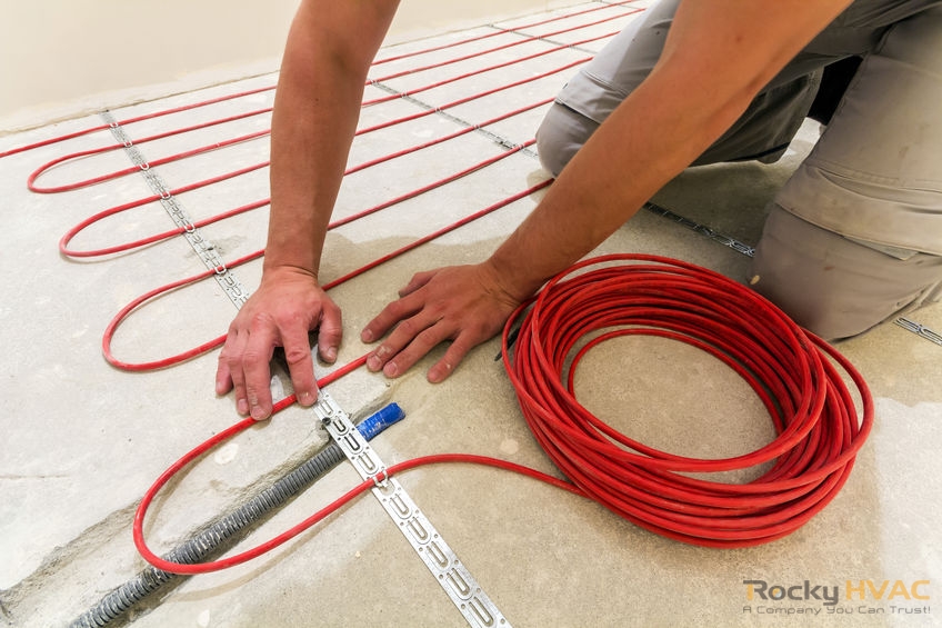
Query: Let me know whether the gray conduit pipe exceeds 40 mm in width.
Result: No
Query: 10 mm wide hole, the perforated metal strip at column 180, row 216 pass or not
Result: No
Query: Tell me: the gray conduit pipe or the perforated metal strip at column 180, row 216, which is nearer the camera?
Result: gray conduit pipe
